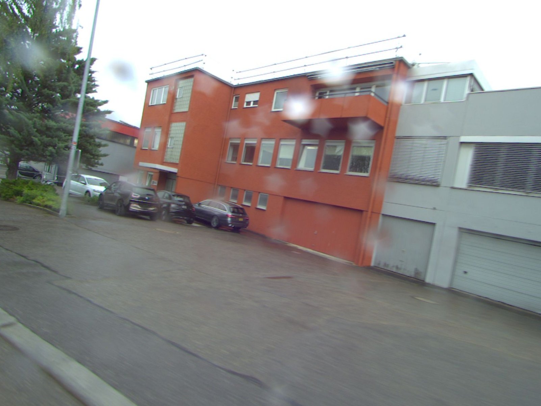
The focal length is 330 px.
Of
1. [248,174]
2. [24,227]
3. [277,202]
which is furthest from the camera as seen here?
[248,174]

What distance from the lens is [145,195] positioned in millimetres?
15718

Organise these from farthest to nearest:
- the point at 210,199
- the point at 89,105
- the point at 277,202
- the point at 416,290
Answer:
the point at 210,199 > the point at 277,202 > the point at 89,105 > the point at 416,290

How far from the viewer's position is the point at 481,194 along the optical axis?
1270 cm

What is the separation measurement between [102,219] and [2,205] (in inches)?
125

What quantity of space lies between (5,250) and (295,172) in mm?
14482

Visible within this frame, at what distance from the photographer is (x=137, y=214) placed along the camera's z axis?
51.6ft

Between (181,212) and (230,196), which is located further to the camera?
(230,196)

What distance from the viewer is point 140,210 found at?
15.6 m

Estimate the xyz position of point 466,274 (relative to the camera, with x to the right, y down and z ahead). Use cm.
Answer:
(796, 281, 1296)

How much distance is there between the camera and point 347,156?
55.0 ft

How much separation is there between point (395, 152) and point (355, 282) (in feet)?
28.6

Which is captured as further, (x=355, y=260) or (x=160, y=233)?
(x=355, y=260)

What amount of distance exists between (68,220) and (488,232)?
49.2 ft

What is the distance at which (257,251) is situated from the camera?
482 inches

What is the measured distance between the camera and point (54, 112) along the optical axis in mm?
14555

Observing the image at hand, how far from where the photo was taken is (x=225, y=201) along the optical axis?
2380 cm

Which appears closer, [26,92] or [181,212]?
[26,92]

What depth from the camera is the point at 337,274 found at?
1002cm

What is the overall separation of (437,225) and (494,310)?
13.2 feet

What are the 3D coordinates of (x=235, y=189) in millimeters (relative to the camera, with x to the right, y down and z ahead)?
(-2381, -904, 23223)

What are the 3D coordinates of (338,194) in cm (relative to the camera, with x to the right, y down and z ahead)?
(347, -40, 1681)

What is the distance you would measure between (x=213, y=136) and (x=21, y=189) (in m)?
12.7
